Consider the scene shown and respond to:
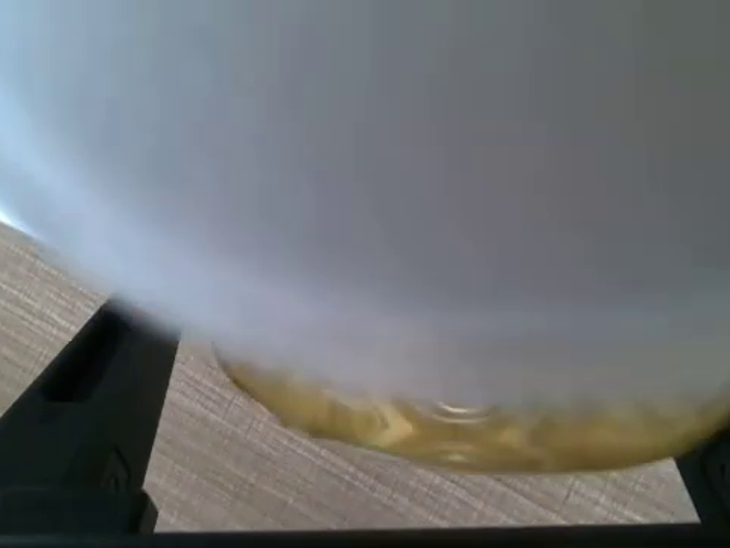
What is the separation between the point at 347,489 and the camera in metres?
0.185

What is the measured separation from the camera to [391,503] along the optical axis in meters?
0.183

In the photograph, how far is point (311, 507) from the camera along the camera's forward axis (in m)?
0.185

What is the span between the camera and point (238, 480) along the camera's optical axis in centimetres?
18.9

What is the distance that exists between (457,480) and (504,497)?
17 millimetres

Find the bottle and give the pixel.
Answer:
[475, 229]

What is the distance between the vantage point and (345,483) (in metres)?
0.185

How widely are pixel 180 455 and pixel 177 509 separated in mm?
20

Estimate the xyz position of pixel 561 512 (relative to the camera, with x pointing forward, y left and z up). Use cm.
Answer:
(17.7, -6.9, -8.4)

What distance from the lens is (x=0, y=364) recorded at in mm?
204

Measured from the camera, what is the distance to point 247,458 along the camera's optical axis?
189mm

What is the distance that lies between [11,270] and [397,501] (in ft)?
0.612

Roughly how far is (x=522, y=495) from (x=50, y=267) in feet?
0.682

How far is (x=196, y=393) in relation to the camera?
194mm

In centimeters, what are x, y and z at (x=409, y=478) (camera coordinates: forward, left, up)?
(18.3, -1.6, -7.5)
